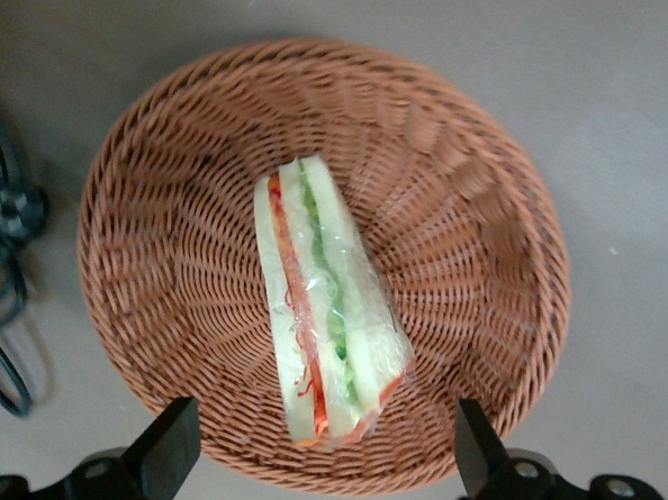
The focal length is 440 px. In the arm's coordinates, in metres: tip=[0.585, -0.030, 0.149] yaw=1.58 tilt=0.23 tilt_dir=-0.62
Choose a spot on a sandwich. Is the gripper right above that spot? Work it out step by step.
Sandwich: at (324, 317)
Where the gripper would land: (346, 353)
Offset right in the image ≈ -0.012 m
Offset up in the image ≈ 0.011 m
Image right, in the arm's axes = (cos(yaw), sin(yaw)) = (cos(1.58), sin(1.58)) = (-0.009, 1.000)
Image up, in the arm's axes = (-sin(yaw), cos(yaw)) = (-1.000, -0.009)
Move = offset right · image right + offset up · image up = -0.012 · (-0.009, 1.000) + 0.011 · (-1.000, -0.009) = (-0.011, -0.012) m
Goal = tip + move = (0.585, -0.030) + (-0.011, -0.012) = (0.574, -0.042) m
Distance to move = √((-0.011)² + (-0.012)²) = 0.016 m
Lined up (within 0.02 m)? 0.016 < 0.02, so yes
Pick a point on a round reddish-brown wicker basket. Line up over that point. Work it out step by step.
Round reddish-brown wicker basket: at (472, 190)
Where the gripper would land: (346, 353)
Offset right in the image ≈ 0.061 m
Offset up in the image ≈ 0.058 m
Image right, in the arm's axes = (cos(yaw), sin(yaw)) = (cos(1.58), sin(1.58)) = (-0.009, 1.000)
Image up, in the arm's axes = (-sin(yaw), cos(yaw)) = (-1.000, -0.009)
Move = offset right · image right + offset up · image up = 0.061 · (-0.009, 1.000) + 0.058 · (-1.000, -0.009) = (-0.059, 0.060) m
Goal = tip + move = (0.585, -0.030) + (-0.059, 0.060) = (0.526, 0.030) m
Distance to move = √((-0.059)² + 0.060²) = 0.084 m
Lined up already (within 0.02 m)? 0.084 ≥ 0.02, so no
